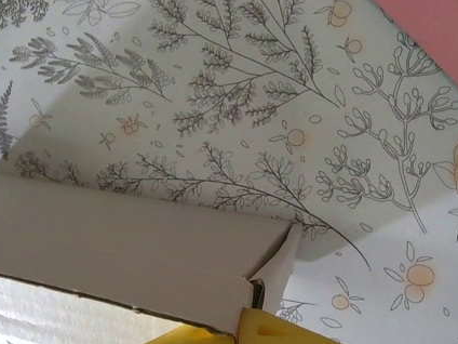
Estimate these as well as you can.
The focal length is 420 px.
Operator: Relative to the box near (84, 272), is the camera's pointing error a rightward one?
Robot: Yes.
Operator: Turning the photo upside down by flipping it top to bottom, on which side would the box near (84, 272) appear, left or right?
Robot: Left.
